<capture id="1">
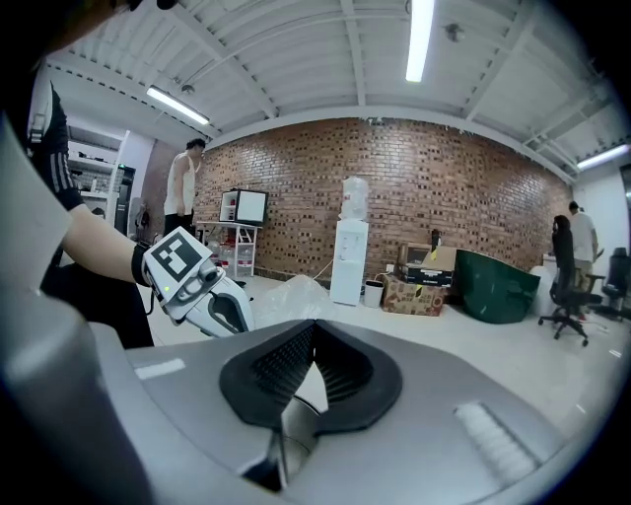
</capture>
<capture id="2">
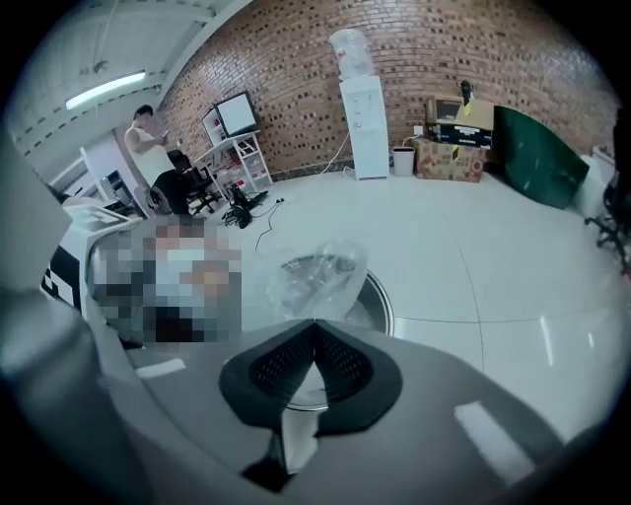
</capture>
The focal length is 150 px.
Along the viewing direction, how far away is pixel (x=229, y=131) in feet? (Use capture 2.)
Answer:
Close to 4.2ft.
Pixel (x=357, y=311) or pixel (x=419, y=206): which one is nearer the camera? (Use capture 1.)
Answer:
It looks like pixel (x=357, y=311) is nearer.
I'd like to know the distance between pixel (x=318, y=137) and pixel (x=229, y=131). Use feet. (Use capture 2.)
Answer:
approx 3.4ft
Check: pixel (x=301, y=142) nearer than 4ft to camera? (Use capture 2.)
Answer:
No.
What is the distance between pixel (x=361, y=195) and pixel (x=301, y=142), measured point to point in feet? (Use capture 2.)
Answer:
Approximately 3.8ft.
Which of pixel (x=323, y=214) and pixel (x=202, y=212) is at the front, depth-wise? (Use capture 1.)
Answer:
Closer: pixel (x=323, y=214)
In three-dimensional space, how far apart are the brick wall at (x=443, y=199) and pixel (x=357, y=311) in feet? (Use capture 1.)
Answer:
Straight line: 5.6ft.
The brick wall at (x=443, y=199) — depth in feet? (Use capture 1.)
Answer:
Approximately 4.8ft.
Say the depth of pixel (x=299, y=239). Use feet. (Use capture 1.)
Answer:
I'd say 6.6ft.
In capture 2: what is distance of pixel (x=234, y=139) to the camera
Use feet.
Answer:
Close to 4.3ft.
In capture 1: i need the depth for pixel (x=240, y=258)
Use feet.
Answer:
I'd say 6.4ft.
